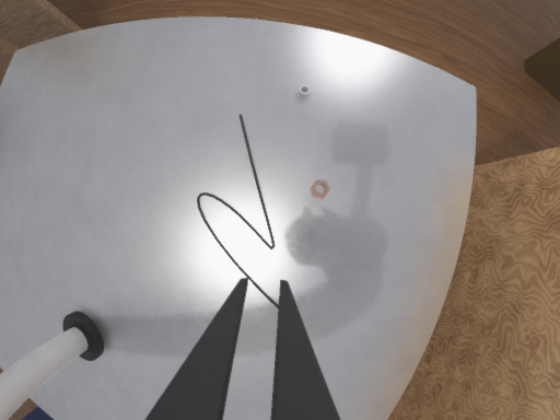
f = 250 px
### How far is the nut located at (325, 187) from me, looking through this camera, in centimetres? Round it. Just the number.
28

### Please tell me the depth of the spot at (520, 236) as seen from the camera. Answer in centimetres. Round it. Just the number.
39

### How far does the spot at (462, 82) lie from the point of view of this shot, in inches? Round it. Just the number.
11

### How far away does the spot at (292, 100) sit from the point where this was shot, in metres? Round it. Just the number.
0.29

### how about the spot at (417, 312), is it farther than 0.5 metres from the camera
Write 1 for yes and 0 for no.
0

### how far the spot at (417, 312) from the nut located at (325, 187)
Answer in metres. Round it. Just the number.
0.21

